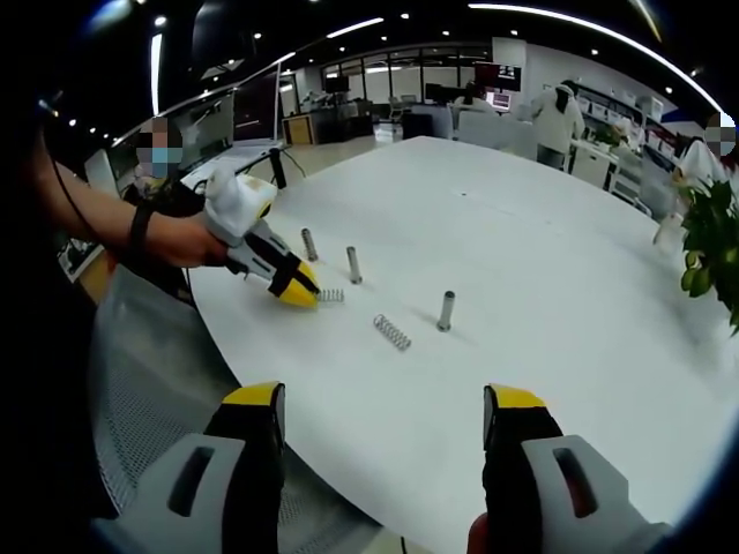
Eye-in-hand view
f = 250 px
Find the depth of the point at x=467, y=135. I need it in cm. No need to be exact. Digits only.
107
Along the viewing direction, how far away is the point at x=356, y=283 (cm)? No need to be exact. Digits only.
35
depth of the point at x=246, y=217
I need it in cm. No need to be exact. Digits only.
22
Measure the point at x=356, y=283 to the point at x=357, y=465, straight line. I need it in cm. No need to be exact. Digits only.
24
How much extra depth does the point at x=380, y=100 have over the point at x=422, y=399 (cm)? No need to be exact. Digits only.
436
So how far away from us is the point at x=256, y=202 in this picture (cm)? No need to be exact. Digits only.
22
Checking: how far is the point at x=357, y=465 from my camera right now (cm)? No need to be exact. Digits only.
18
How far is it from the point at x=422, y=399 over to the point at x=467, y=135 (cm)? No need to be exact. Digits only.
131
